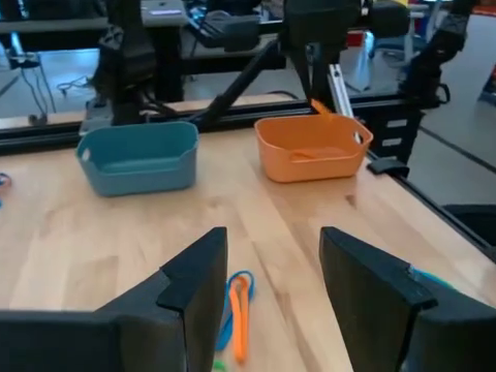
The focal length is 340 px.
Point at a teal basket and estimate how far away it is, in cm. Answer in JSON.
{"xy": [135, 158], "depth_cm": 49.9}
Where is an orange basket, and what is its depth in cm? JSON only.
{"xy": [313, 145], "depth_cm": 53.3}
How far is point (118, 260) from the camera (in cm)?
34.3
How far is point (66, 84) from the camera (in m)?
3.307
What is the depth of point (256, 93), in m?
0.772
